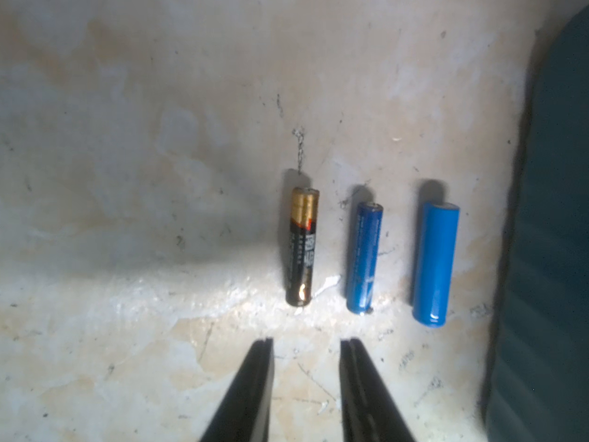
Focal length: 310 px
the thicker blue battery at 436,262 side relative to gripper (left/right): right
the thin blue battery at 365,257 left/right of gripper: right
